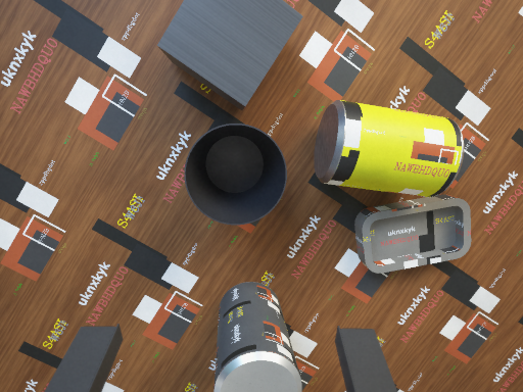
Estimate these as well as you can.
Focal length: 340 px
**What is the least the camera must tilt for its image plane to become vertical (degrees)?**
77 deg

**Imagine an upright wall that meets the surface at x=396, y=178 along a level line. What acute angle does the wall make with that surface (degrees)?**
55 deg

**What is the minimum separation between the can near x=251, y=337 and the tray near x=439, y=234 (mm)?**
98 millimeters

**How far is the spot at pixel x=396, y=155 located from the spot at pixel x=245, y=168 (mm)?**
138 millimeters

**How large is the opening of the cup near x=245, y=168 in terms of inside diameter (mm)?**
75 millimeters

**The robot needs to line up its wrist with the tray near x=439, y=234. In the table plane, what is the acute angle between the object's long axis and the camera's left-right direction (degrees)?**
9 deg

